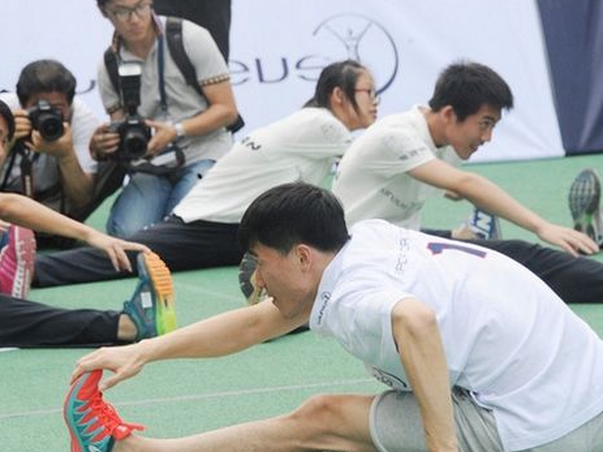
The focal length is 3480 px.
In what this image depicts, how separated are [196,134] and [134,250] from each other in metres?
3.30

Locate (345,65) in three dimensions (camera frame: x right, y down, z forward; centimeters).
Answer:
(21, -75, 1635)

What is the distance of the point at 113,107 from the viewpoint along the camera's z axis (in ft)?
62.1

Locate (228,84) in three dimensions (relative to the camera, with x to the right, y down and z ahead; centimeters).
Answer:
(-39, -76, 1874)

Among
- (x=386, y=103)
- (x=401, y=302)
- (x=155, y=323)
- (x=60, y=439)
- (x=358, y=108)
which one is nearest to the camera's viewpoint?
(x=401, y=302)

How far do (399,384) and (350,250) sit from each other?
43 cm

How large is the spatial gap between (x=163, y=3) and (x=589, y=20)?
4735mm

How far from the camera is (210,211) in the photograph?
17.0 m

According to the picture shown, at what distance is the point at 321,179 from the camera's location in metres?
16.9

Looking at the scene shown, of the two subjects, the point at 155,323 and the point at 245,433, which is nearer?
the point at 245,433

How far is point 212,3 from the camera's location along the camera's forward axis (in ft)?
65.0

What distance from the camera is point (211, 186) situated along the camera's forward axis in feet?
56.2

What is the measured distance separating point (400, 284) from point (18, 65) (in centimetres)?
1306

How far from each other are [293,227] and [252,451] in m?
0.90

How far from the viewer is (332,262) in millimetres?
8945

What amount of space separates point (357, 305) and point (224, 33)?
446 inches

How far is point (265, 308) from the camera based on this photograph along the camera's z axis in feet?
32.0

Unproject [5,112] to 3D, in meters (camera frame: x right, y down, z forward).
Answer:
(-1.18, -0.45, 13.89)

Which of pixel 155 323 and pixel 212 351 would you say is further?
pixel 155 323

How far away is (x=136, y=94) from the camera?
18628 millimetres

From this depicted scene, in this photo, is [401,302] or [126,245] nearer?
[401,302]

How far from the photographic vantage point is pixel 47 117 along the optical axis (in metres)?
17.6

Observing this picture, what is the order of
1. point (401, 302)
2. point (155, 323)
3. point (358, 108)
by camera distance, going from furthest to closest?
point (358, 108) → point (155, 323) → point (401, 302)
